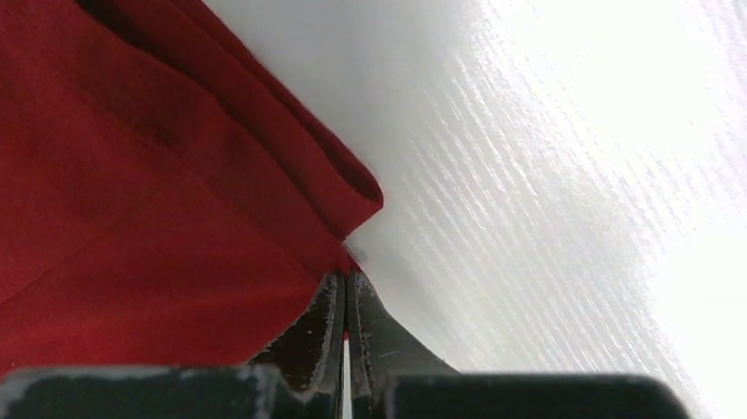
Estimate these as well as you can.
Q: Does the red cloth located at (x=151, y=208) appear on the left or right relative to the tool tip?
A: I'd say left.
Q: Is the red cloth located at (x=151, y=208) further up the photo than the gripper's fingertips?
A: Yes.
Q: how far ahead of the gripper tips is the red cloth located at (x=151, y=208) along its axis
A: About 2.2 cm, forward only.
